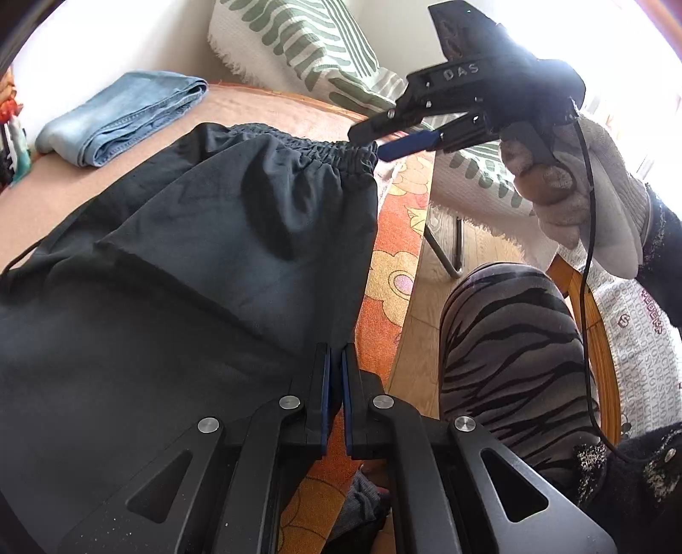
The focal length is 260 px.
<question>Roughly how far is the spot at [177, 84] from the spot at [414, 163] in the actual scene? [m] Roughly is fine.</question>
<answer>I get 0.38 meters.</answer>
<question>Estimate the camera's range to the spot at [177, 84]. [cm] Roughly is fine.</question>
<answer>That's 25 centimeters.</answer>
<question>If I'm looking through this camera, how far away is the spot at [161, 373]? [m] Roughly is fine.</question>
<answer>Roughly 0.11 meters.</answer>
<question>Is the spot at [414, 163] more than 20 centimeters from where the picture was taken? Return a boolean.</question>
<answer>true</answer>
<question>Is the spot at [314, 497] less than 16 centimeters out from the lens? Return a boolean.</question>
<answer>true</answer>
